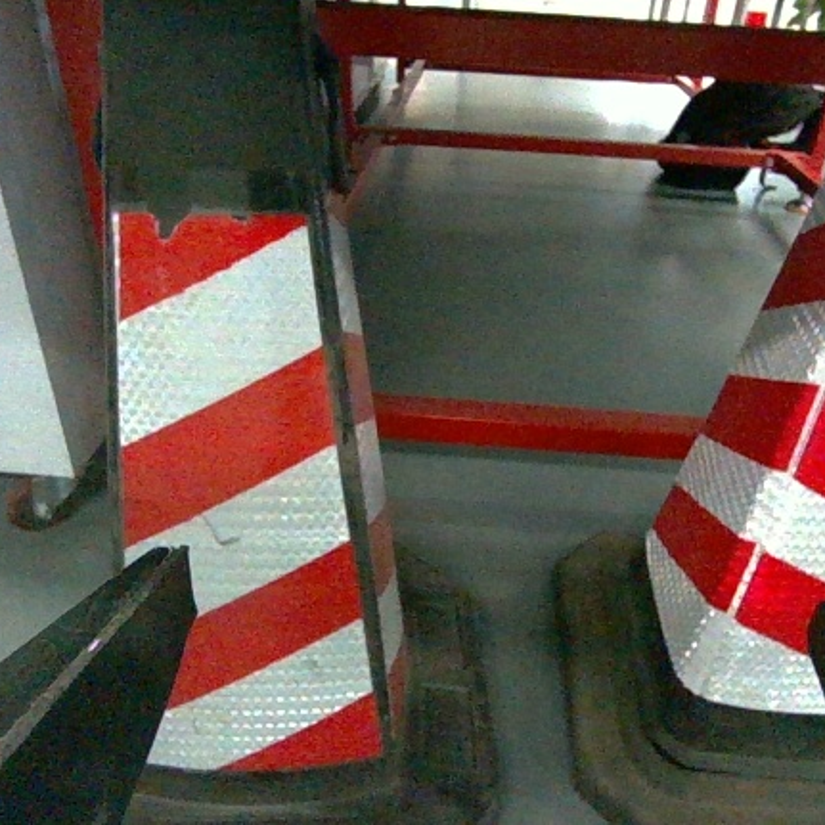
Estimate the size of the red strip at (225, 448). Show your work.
Actual span ≈ 13.7 cm
Endpoints: (122, 501), (328, 396)
Span in pixels = sqrt((328 - 122)^2 + (501 - 396)^2) = 231 px
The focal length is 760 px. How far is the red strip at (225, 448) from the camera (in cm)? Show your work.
Distance = focal length * actual span / span in pixels = 760 * 13.7 / 231 = 45.1 cm
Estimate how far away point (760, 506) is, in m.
0.56
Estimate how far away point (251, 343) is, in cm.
40.8
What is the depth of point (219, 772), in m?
0.54
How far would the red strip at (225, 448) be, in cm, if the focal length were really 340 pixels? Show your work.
Distance = focal length * actual span / span in pixels = 340 * 13.7 / 231 = 20.2 cm
